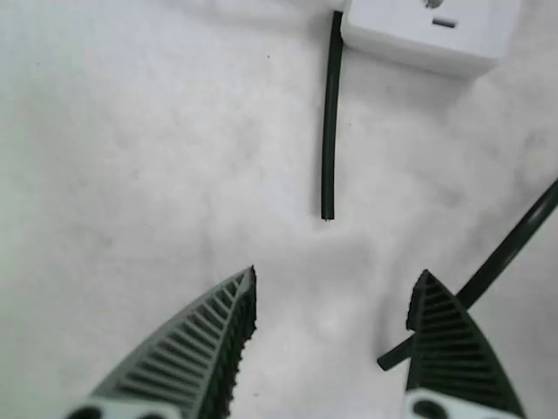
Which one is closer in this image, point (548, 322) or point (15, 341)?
point (548, 322)

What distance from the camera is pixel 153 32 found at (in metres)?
0.13

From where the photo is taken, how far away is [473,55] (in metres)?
0.11

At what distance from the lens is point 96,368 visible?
147 mm

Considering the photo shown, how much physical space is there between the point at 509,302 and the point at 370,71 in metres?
0.09

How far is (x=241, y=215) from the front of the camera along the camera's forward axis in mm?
135

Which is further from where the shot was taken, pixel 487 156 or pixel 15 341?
pixel 15 341

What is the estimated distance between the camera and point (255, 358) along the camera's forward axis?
0.457 feet

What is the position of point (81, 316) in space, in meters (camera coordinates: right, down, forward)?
(-0.069, 0.041, 0.146)

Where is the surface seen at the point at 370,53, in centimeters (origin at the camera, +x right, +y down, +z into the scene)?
(3.1, -4.7, 12.4)

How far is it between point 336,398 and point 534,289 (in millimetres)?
74

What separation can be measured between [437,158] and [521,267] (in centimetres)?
4.4

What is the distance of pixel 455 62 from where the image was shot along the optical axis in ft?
0.38

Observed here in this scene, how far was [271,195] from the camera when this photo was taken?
0.13 meters

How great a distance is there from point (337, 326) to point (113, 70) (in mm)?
114

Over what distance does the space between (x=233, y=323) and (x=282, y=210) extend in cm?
4.6

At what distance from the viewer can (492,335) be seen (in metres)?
0.13

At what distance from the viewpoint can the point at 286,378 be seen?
13.9 centimetres

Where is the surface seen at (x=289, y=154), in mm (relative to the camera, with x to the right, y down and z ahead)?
(6, -16, 130)

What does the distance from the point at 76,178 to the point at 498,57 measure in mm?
139
